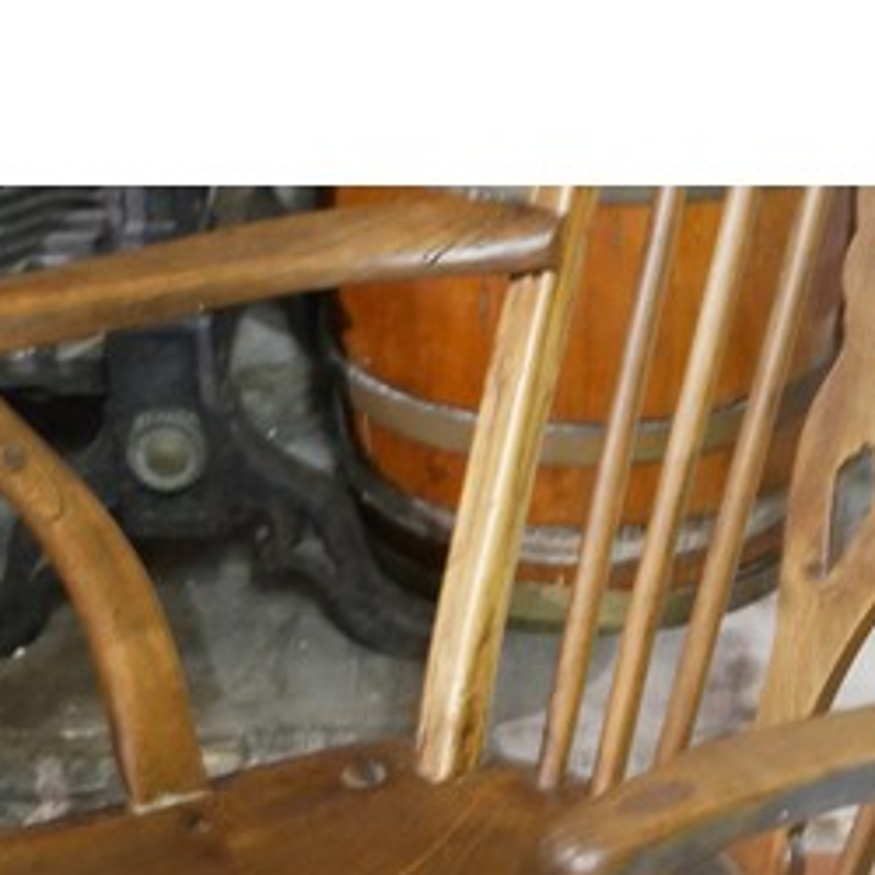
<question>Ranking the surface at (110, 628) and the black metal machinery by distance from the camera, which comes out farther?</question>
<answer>The black metal machinery</answer>
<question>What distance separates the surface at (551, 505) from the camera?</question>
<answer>Around 2.55m</answer>
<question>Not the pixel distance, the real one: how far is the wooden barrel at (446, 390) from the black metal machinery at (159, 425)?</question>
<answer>Around 0.21m</answer>
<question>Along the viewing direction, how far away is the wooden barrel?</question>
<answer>Around 2.51m</answer>
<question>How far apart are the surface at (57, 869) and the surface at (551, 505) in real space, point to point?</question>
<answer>Around 0.86m</answer>
